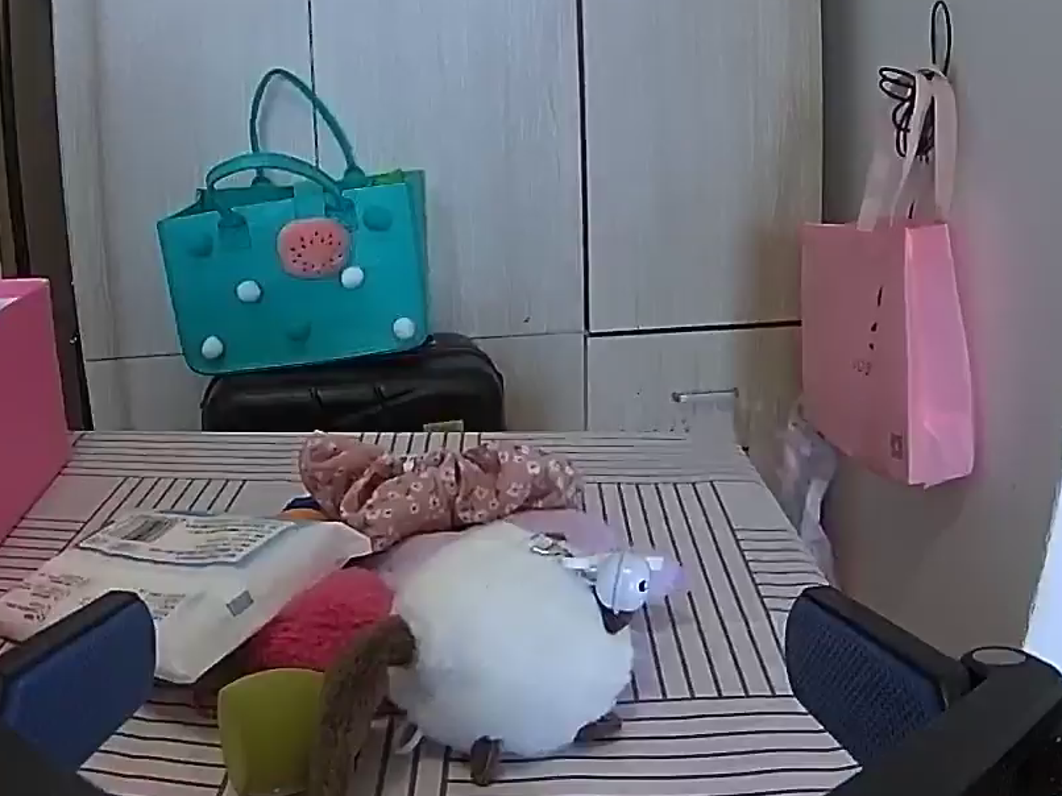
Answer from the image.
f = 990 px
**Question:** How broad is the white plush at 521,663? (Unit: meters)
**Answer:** Approx. 0.069 m.

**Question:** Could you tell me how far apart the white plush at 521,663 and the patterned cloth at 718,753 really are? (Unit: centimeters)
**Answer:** Approx. 7.9 cm.

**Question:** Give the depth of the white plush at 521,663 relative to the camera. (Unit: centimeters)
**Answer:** Approx. 28.6 cm.

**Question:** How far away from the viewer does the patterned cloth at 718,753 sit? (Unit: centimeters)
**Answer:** Approx. 30.2 cm.

